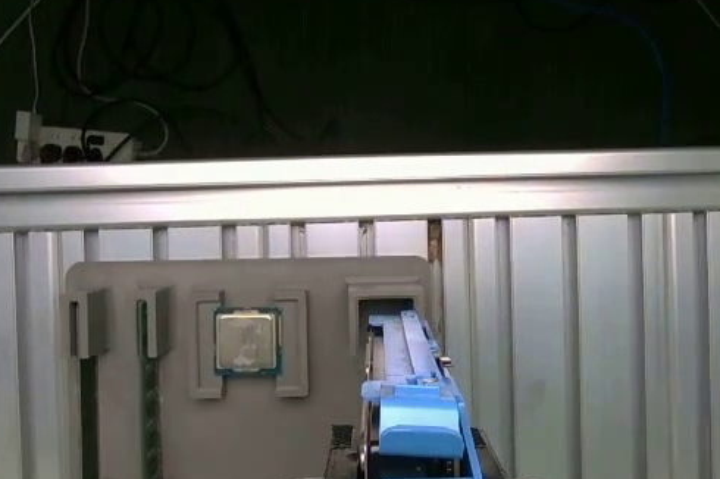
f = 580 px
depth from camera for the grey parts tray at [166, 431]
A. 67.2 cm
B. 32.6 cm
B
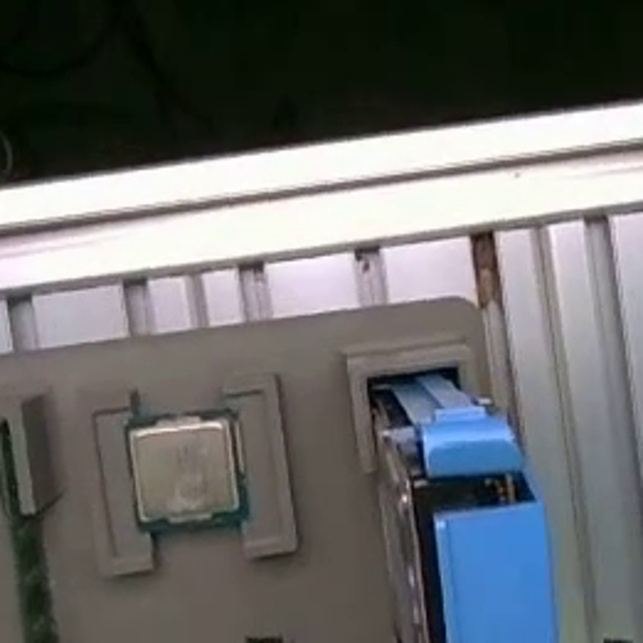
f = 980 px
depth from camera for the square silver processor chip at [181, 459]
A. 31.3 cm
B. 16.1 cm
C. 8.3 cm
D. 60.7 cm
A
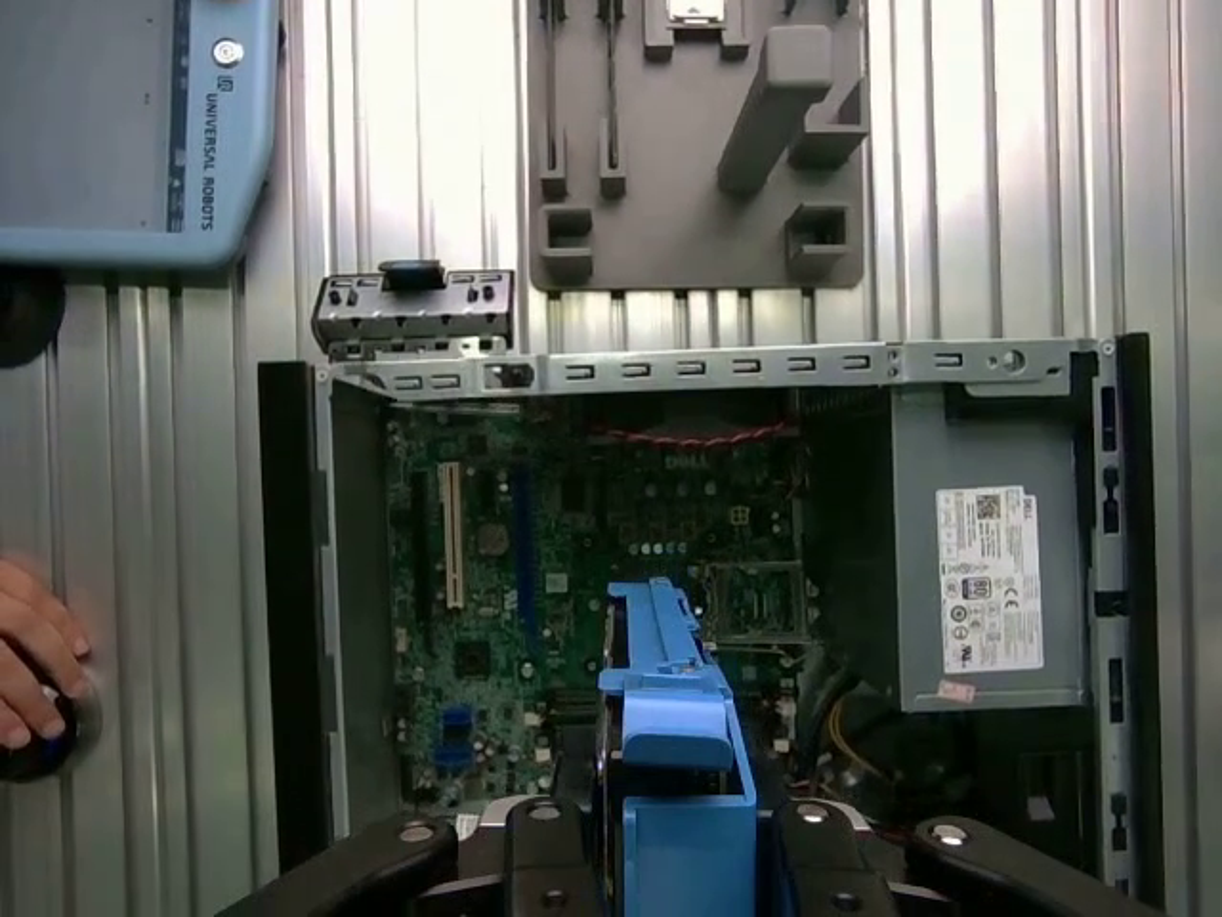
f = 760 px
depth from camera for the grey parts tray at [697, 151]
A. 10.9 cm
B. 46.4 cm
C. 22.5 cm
B
